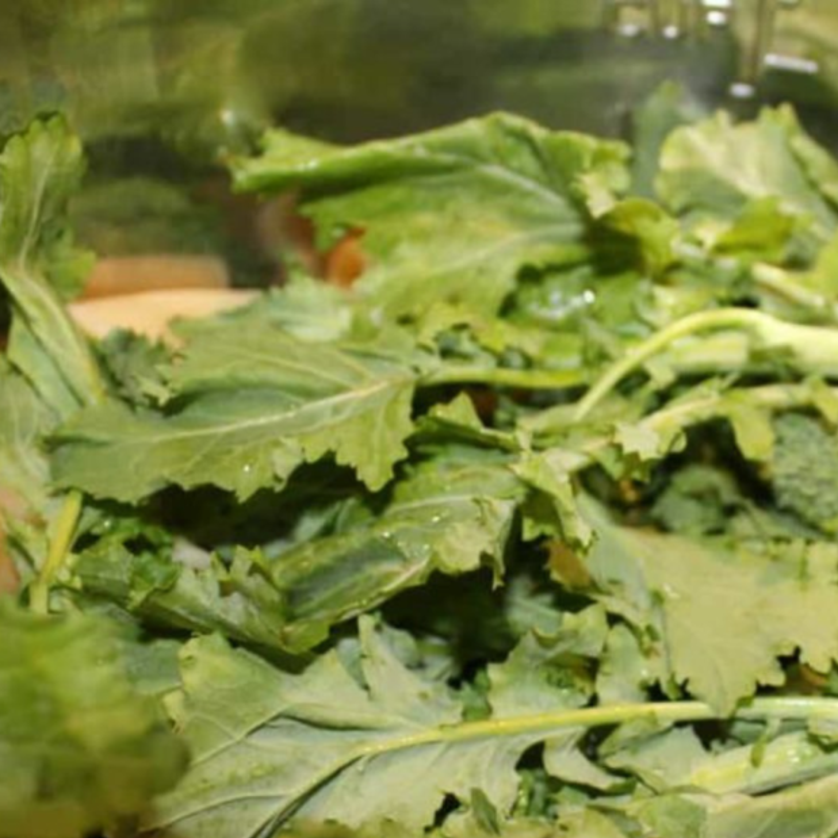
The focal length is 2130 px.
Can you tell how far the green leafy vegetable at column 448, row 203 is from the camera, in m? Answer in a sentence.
Measured from the camera, the green leafy vegetable at column 448, row 203 is 0.593 metres away.
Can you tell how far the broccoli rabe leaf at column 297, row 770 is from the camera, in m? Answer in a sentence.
Measured from the camera, the broccoli rabe leaf at column 297, row 770 is 0.465 metres away.
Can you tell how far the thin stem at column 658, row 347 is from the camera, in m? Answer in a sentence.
Measured from the camera, the thin stem at column 658, row 347 is 0.562 metres away.
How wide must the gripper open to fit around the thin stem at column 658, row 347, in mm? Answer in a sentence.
A gripper closing on the thin stem at column 658, row 347 needs an opening of about 5 millimetres.
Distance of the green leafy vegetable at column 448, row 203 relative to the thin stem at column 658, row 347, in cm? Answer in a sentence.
Between the thin stem at column 658, row 347 and the green leafy vegetable at column 448, row 203, the distance is 7.7 centimetres.
